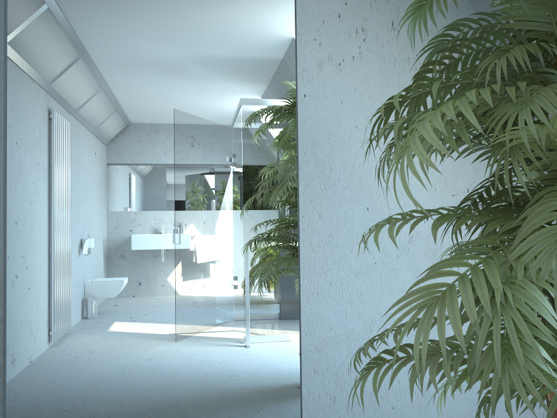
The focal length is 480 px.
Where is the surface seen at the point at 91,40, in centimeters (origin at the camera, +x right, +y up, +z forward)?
(-71, 64, 184)

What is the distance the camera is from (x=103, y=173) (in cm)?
183

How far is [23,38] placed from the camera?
1795 millimetres

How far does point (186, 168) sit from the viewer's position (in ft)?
6.18

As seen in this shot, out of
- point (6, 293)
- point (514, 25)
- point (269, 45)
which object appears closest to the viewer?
point (514, 25)

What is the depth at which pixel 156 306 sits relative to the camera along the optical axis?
185 centimetres

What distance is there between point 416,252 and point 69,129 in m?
1.46

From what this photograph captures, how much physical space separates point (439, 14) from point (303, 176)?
93 cm

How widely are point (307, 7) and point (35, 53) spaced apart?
1.07 meters

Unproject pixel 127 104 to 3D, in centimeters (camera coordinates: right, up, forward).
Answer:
(-58, 40, 185)

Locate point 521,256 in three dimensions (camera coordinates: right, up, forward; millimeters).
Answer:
(383, -74, 762)

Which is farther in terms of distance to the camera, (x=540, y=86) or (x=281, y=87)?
(x=281, y=87)

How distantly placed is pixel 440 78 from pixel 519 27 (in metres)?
0.22

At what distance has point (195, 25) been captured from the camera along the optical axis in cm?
191

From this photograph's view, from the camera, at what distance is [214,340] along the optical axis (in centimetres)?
188

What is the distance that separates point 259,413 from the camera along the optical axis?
6.24ft

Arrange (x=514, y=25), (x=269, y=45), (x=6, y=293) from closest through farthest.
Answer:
(x=514, y=25), (x=6, y=293), (x=269, y=45)

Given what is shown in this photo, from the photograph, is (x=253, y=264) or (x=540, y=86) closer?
(x=540, y=86)

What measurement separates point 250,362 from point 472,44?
1639 millimetres

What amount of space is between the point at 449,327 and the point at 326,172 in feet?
2.75

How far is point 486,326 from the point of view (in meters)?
0.69

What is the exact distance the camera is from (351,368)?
6.42 ft

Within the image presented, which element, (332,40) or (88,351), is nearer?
(88,351)
